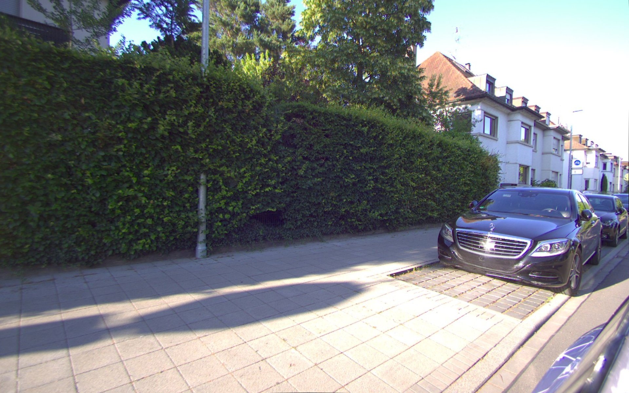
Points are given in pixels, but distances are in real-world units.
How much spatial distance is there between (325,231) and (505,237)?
376 cm

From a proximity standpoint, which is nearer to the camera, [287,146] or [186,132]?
[186,132]

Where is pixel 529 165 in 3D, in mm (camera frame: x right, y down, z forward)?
(17011, -2039, 25192)

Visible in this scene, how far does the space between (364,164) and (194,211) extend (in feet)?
13.8

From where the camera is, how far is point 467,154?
38.3 ft

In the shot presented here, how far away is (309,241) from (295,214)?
27.3 inches

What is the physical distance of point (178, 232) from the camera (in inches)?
208

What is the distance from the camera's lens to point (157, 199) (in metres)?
5.02

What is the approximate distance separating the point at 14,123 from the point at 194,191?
2378 millimetres

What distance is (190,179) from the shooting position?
536 cm

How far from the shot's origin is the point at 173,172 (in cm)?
514

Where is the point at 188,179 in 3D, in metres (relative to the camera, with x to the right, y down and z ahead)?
(-1.99, -0.20, 5.33)

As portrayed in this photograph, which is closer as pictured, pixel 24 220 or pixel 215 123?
pixel 24 220

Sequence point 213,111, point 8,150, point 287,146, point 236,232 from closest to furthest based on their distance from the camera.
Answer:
1. point 8,150
2. point 213,111
3. point 236,232
4. point 287,146

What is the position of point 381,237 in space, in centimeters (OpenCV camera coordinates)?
(177, 106, 806)

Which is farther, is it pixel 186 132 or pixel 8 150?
pixel 186 132

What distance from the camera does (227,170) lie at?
5.73 meters

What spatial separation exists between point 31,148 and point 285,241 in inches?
171

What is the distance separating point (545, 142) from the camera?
96.9ft

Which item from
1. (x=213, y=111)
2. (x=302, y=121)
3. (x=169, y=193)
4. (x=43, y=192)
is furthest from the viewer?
(x=302, y=121)

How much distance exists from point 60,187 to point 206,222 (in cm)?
207

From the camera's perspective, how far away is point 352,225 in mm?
8201

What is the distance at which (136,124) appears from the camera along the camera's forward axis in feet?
15.2
